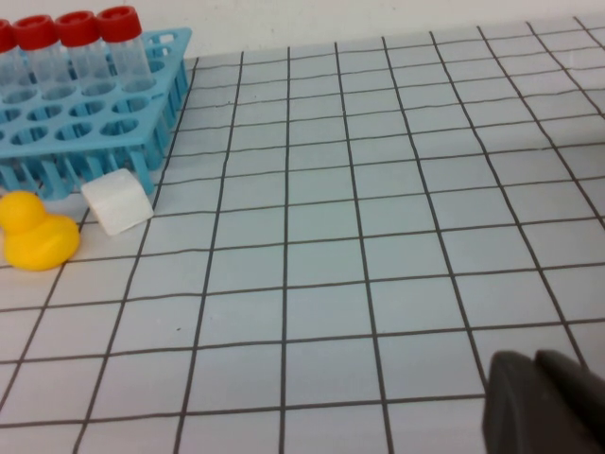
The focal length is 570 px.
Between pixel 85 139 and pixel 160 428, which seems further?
pixel 85 139

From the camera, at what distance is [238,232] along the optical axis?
363 mm

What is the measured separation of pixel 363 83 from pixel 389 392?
0.306 metres

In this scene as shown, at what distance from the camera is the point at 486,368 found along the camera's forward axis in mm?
272

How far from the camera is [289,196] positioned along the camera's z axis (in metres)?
0.386

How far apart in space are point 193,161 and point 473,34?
11.84 inches

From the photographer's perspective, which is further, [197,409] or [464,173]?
[464,173]

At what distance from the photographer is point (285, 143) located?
17.16 inches

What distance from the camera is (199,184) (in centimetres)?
40.6

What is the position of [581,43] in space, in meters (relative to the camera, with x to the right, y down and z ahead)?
(0.253, -0.169, 0.509)

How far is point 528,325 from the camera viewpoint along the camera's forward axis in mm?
288

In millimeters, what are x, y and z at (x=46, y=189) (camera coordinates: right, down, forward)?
(-174, -32, 402)

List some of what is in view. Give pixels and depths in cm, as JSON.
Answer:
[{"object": "rack", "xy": [90, 142], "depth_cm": 36.7}]

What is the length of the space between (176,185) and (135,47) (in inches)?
3.89

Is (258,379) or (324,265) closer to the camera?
(258,379)

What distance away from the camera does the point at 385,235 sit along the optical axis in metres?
0.348

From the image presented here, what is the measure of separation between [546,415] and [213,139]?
0.392 meters

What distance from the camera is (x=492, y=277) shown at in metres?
0.314
